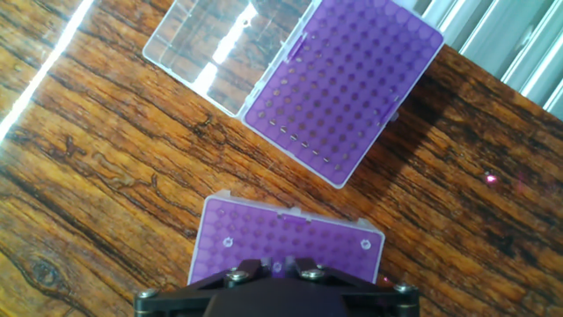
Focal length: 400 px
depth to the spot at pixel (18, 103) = 310 mm
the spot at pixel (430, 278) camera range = 310 mm
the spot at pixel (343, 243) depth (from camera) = 267 mm
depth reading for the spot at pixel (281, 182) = 310 mm
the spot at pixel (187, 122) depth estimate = 309 mm
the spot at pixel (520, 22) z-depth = 305 mm
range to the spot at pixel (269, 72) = 266 mm
